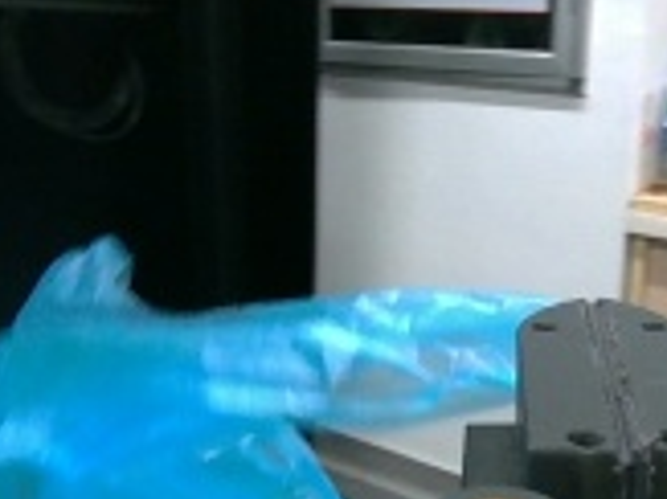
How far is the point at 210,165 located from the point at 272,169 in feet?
0.355

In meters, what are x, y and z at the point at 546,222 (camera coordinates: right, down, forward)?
(0.398, -0.051, 1.630)

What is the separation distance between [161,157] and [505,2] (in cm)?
71.3

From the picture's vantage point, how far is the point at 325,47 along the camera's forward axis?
1.894m

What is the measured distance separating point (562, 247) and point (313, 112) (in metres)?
0.515

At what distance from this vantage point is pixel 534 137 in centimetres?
161.4

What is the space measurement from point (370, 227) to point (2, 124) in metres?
0.704

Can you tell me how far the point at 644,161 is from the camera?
1.515 metres

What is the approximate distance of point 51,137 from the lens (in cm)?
167.3

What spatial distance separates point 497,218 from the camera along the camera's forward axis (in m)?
1.704

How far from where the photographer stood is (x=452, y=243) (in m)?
1.785

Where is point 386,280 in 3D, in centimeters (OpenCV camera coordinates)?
(12.0, 6.7, 192.3)

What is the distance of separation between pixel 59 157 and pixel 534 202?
84.2cm

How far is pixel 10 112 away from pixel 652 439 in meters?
1.651

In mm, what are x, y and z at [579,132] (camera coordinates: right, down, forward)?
(437, -209, 1552)

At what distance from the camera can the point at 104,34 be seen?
1700 millimetres

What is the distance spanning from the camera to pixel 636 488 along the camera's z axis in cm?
7.7

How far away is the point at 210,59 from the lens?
1.671m
